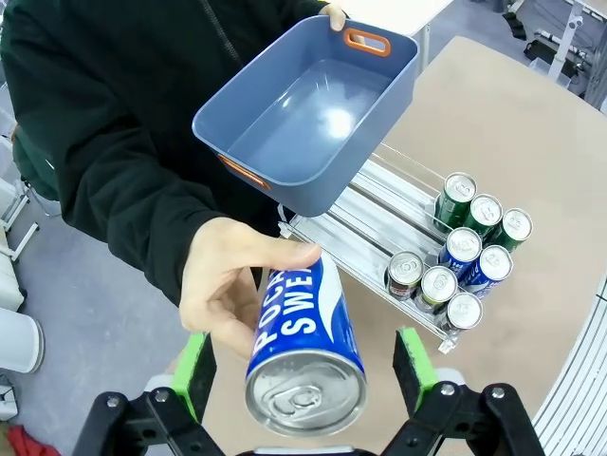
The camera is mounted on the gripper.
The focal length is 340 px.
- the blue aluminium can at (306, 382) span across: 5 cm.
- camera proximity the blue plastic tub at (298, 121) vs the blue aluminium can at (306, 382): The blue aluminium can.
